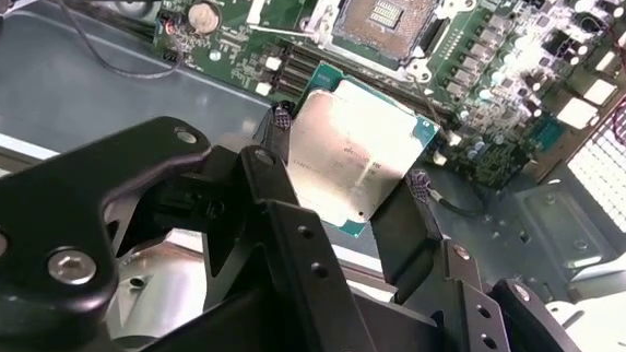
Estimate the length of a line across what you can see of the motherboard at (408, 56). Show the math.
Actual size ≈ 31.1 cm
Endpoints: (164, 56), (614, 56)
Size in pixels = 614 - 164 = 450 px
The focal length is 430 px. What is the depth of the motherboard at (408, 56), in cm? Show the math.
Distance = focal length · actual size / size in pixels = 430 · 31.1 / 450 = 29.7 cm
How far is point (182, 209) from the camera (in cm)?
10.7
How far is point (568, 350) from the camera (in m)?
0.099
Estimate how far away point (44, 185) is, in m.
0.073
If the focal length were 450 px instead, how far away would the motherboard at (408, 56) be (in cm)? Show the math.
Distance = focal length · actual size / size in pixels = 450 · 31.1 / 450 = 31.1 cm
